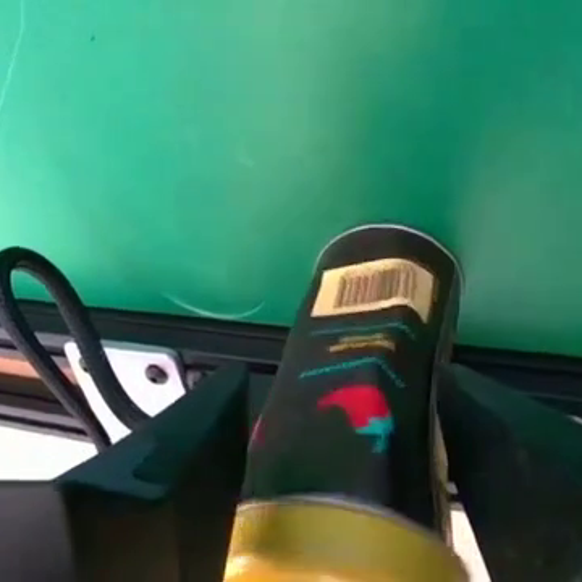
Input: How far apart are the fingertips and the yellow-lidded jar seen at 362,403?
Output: 0.9 cm.
